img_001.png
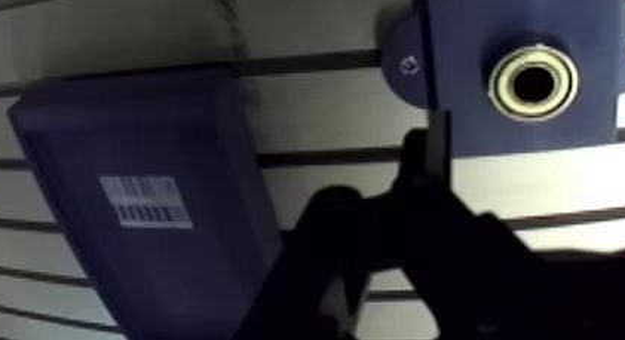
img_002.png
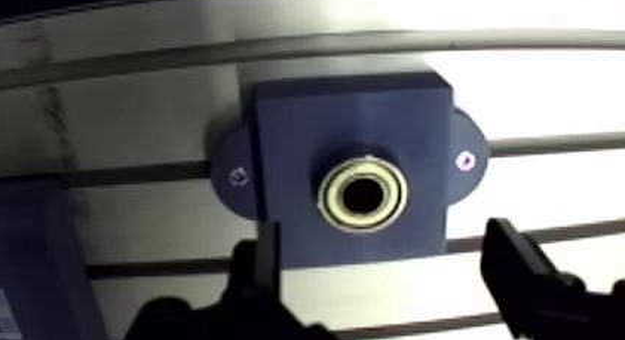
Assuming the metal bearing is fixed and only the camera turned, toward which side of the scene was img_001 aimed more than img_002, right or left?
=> left
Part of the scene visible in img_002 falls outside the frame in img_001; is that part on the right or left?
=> right
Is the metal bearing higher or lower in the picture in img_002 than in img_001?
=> lower
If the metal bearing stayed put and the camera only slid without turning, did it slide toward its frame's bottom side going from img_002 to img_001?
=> yes
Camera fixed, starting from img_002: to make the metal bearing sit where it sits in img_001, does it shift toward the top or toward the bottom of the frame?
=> toward the top
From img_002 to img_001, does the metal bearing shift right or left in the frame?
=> right
